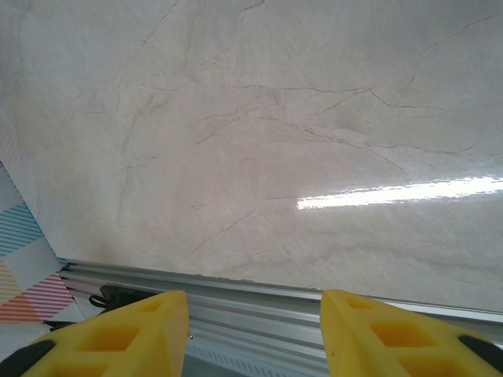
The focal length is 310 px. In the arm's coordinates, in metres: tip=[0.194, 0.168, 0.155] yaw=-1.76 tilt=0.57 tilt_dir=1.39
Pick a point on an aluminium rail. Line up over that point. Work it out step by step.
Aluminium rail: pixel (236, 283)
Going straight down, the gripper lands at: (372, 157)
Gap right in the image ≈ -0.121 m
Gap up in the image ≈ -0.176 m
Image right, in the arm's axes = (cos(yaw), sin(yaw)) = (cos(-1.76), sin(-1.76)) = (-0.188, -0.982)
Image up, in the arm's axes = (-sin(yaw), cos(yaw)) = (0.982, -0.188)
Move = gap right × image right + gap up × image up = -0.121 × (-0.188, -0.982) + (-0.176) × (0.982, -0.188) = (-0.150, 0.152) m
Goal = tip + move = (0.194, 0.168) + (-0.150, 0.152) = (0.044, 0.320) m
Distance to move = √((-0.150)² + 0.152²) = 0.214 m
Lined up before moving (within 0.02 m)? 0.214 ≥ 0.02, so no
